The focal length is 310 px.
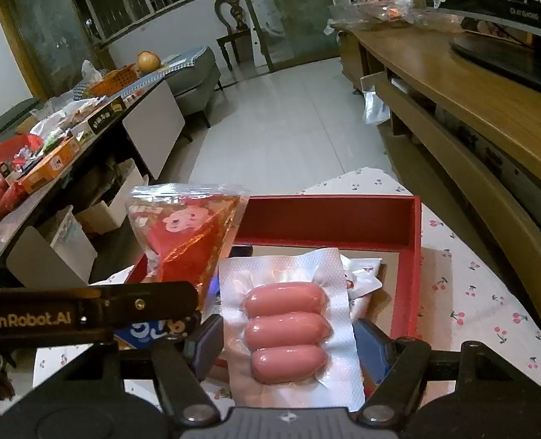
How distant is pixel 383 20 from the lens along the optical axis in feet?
2.613

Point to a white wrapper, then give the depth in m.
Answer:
(361, 280), 0.264 m

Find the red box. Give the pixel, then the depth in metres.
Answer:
(326, 217), 0.316 metres

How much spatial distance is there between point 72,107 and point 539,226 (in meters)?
1.521

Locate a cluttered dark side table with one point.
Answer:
(102,146)

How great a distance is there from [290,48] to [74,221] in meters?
2.281

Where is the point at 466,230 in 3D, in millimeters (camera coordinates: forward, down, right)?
(469, 11, 350)

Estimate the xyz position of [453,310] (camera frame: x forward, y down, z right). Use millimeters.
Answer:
(238, 81, 169)

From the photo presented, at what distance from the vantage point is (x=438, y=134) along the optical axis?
40.1 cm

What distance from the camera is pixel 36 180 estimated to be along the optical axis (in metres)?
0.591

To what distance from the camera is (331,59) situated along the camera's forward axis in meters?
2.211

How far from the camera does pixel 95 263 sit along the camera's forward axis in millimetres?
765

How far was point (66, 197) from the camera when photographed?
2.498 ft

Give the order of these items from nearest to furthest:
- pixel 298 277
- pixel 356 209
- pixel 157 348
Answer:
pixel 157 348 < pixel 298 277 < pixel 356 209

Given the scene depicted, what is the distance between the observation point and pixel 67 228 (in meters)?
0.654

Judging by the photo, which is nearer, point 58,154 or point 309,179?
point 58,154

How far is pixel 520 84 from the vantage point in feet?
0.999

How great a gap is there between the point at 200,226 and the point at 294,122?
128.9 cm

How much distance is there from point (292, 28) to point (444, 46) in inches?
82.58

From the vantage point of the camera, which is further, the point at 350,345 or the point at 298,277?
the point at 298,277
